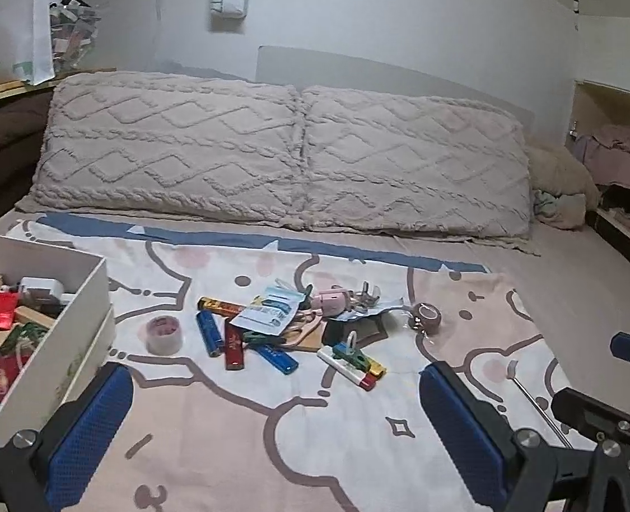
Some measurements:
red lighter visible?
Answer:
Yep.
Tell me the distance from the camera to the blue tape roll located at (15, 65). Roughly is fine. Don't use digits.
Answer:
Not in this picture.
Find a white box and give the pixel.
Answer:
(75, 308)
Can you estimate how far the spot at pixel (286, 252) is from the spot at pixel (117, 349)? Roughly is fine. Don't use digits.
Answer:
Twelve inches.
